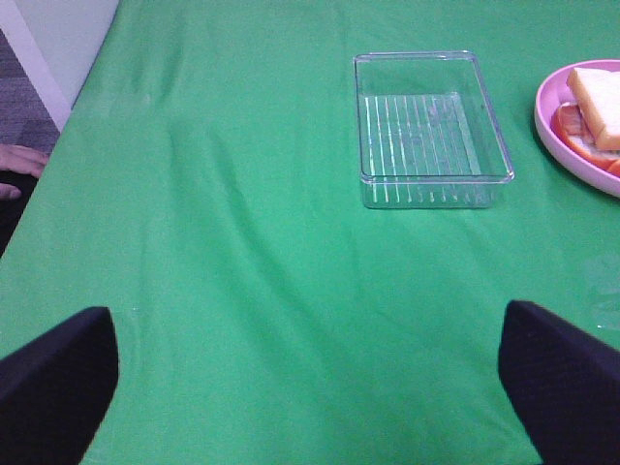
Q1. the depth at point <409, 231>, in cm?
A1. 44.0

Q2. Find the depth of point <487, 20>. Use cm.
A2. 66.0

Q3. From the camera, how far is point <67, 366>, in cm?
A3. 9.7

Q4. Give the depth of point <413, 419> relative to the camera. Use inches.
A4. 13.3

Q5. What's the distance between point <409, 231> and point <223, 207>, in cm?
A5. 17.8

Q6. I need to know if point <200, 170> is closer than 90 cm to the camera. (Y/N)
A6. Y

